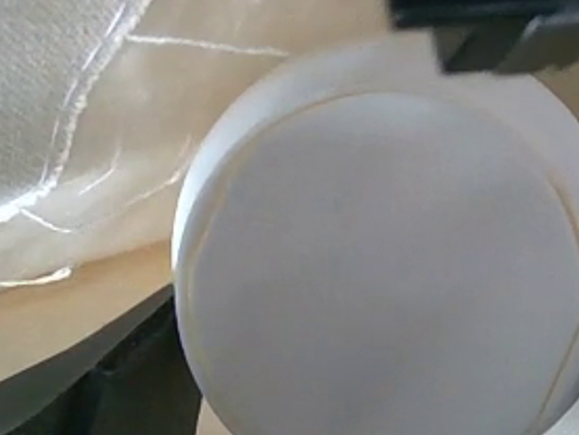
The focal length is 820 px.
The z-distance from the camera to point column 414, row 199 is 11.0 cm.
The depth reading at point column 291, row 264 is 11.5 cm.
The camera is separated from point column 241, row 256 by 11.5 cm.
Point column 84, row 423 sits 9.7 cm from the camera.
